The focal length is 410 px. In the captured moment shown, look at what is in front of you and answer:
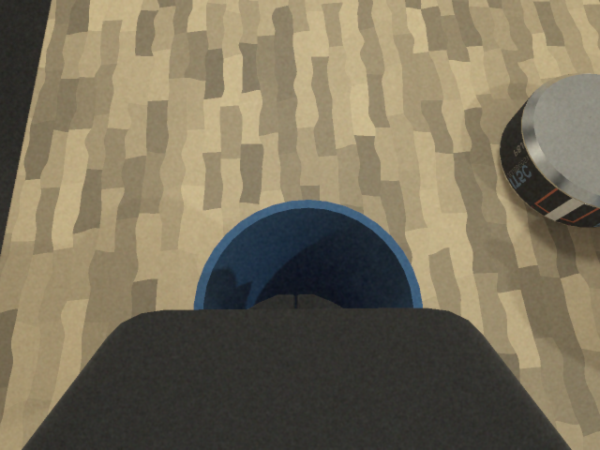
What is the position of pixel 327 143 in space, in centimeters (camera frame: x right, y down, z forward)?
(1.7, -5.0, 25.5)

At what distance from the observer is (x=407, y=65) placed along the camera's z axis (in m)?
0.276

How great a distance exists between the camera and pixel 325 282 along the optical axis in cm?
20.2

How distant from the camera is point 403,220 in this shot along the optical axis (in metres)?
0.238

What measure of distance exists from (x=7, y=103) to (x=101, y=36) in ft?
3.498

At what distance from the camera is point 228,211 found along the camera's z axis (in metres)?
0.239

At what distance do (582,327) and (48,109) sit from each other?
1.104 ft

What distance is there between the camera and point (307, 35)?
0.284 meters

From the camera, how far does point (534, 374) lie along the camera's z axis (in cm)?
21.0

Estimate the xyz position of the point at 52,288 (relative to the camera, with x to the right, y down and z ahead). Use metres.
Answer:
(-0.133, 0.034, 0.223)

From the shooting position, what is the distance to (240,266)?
0.505 ft

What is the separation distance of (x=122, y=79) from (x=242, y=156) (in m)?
0.098

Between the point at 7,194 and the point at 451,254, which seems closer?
the point at 451,254

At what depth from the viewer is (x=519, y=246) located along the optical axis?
0.767 feet

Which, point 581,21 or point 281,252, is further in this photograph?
point 581,21

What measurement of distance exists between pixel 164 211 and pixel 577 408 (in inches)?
9.45
